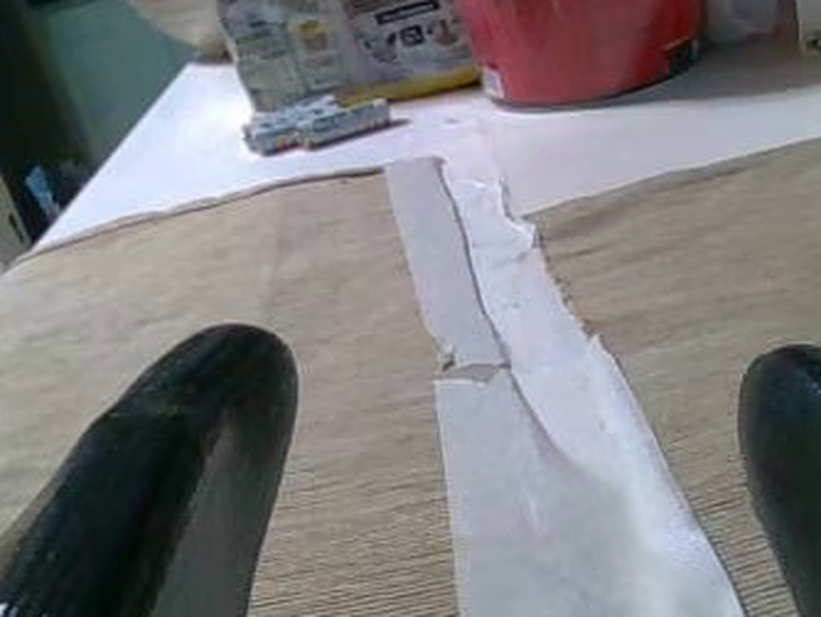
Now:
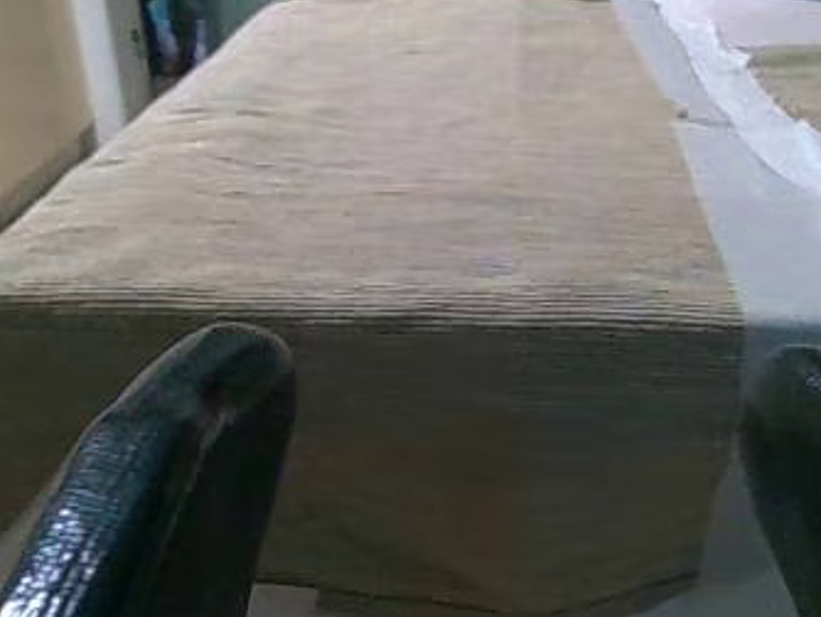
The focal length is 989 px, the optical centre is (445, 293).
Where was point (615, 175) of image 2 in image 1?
[347, 521]
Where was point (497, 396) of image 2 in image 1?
out of view
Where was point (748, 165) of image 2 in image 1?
[521, 450]
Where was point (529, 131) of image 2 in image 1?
hidden
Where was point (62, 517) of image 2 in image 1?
on the gripper
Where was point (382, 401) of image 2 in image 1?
out of view
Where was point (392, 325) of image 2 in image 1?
out of view
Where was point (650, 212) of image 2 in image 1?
[379, 601]
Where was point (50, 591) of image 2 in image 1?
on the gripper
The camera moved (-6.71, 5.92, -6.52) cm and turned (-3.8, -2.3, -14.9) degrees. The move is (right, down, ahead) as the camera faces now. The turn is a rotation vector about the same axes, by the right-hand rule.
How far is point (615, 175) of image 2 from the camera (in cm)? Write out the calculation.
In image 1: (347, 521)
Lens distortion: small
Corrected for the turn = (347, 521) rotated by (3.8, 2.3, 14.9) degrees = (341, 426)
Shift in x = 341 − 615 = -274 px
Pixels from centre = 341 − 445 = -104 px
Depth = (focal length × move right − pixels from centre × move ahead) ÷ shift = (989 × (-6.71) − (-104) × (-6.52)) ÷ (-274) = (-6636.19 − 678.08) ÷ (-274) = -7314.27 ÷ (-274) = 26.7 cm
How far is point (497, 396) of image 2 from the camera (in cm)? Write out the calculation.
In image 1: out of view, so can't triangulate
Depth ≈ 20.5 cm
